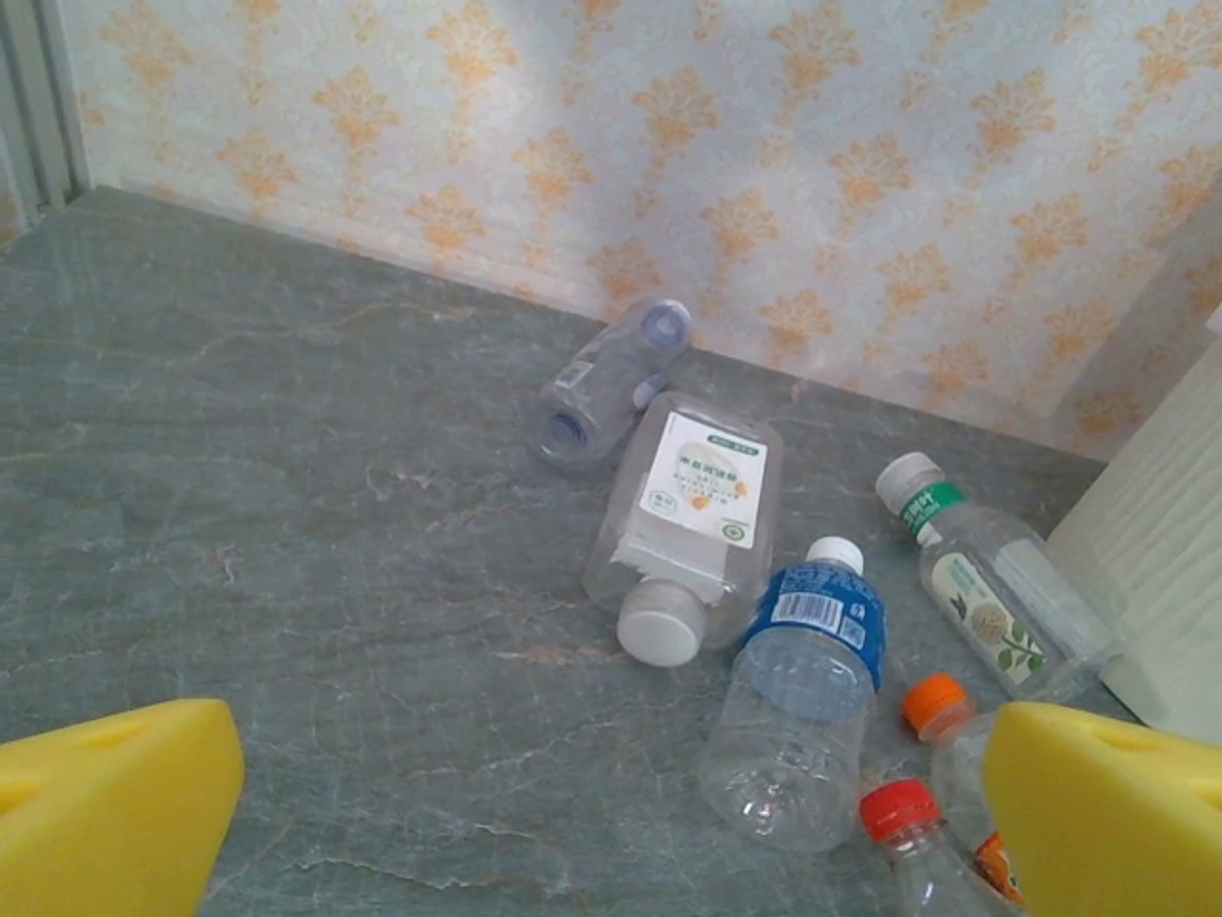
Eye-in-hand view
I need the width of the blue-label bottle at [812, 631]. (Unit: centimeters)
roughly 6 centimeters

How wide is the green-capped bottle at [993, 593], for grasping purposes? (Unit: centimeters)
Something like 7 centimeters.

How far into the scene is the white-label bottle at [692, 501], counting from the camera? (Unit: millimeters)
Roughly 388 millimeters.

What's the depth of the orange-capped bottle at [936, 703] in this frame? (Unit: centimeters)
About 36 centimeters.

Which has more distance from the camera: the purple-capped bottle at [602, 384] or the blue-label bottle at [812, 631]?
The purple-capped bottle is deeper.

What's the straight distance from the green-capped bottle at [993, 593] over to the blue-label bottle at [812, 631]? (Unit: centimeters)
The distance is about 15 centimeters.

